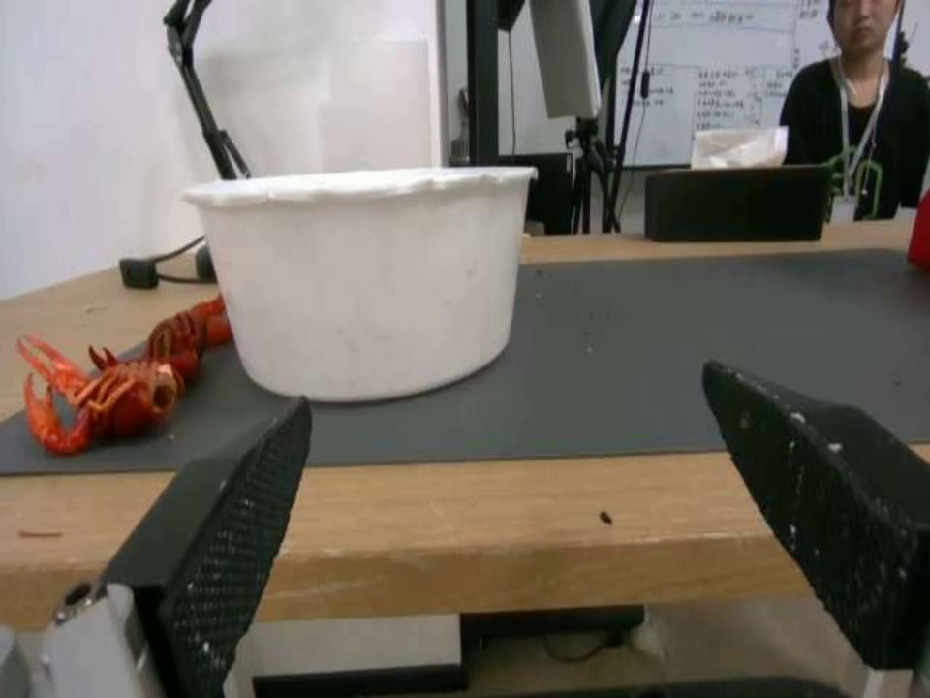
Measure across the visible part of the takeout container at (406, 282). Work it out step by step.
Actual size ≈ 17.1 cm
Edge pixels: (222, 293), (515, 277)
Size in pixels = √((515 − 222)² + (293 − 277)²) = 293 px
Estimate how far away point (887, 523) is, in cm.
6.8
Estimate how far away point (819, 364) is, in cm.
28.0
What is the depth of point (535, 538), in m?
0.167
